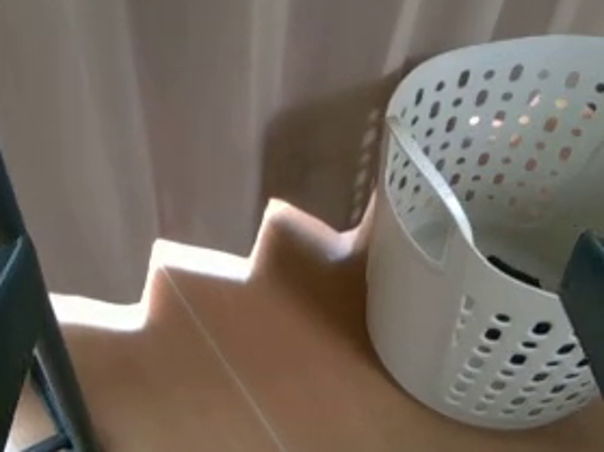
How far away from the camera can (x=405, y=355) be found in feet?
2.758

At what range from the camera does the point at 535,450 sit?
34.38 inches

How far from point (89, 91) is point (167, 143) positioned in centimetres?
17.8

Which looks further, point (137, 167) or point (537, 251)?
point (537, 251)

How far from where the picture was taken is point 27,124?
0.694 m

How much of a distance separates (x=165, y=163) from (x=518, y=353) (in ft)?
1.548

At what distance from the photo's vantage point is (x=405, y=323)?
799mm

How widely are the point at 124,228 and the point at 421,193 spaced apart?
0.351 m

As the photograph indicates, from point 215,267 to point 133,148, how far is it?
10.36 inches

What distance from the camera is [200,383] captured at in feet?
2.951

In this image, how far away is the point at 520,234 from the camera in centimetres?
105.8

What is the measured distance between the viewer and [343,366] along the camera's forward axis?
3.067 feet

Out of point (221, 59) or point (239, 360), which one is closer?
point (221, 59)

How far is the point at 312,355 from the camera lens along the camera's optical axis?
94.2 cm

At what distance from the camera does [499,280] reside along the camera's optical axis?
0.623 metres

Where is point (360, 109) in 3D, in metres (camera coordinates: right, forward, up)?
(0.071, 0.902, 0.144)

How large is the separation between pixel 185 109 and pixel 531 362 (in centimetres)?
46.5

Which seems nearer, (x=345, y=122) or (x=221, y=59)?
(x=221, y=59)

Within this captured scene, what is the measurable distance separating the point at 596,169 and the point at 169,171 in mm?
555

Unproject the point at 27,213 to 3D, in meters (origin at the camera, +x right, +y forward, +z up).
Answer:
(-0.313, 0.790, 0.015)

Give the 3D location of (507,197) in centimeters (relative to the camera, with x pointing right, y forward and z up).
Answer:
(29.1, 103.5, 3.8)
